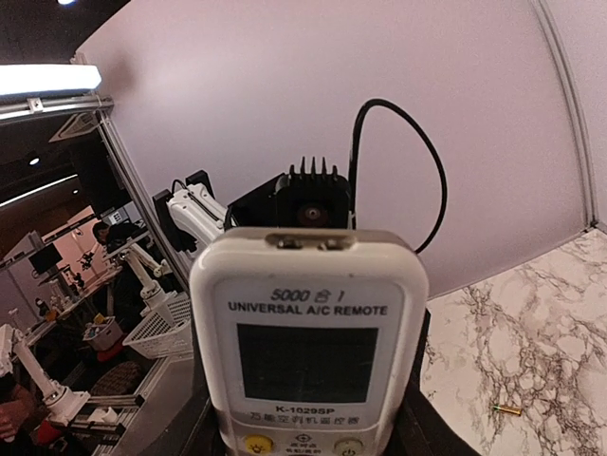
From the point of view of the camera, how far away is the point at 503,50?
51.7cm

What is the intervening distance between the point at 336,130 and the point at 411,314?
612 millimetres

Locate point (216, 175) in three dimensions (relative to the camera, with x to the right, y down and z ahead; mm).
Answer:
(-178, -113, 716)

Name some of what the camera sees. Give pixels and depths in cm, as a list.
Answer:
- dark display [307, 351]: 6.8 cm
- gold battery [507, 409]: 33.1 cm

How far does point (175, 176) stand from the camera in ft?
2.412

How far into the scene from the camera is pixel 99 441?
621 mm

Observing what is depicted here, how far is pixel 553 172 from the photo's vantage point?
22.89 inches

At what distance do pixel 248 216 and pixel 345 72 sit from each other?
46.3 cm

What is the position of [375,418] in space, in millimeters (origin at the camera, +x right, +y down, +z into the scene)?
(20, 49, 72)

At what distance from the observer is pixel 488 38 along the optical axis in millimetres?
514

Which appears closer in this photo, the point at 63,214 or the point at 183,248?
the point at 183,248

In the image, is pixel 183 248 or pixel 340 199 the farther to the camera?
pixel 183 248

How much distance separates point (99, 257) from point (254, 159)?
3.581m

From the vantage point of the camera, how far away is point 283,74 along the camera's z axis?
2.014ft

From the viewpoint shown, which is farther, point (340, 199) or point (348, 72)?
point (348, 72)

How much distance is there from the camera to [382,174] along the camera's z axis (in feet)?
2.137

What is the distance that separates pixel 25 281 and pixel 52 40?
7.618ft

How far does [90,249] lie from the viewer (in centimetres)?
335.1
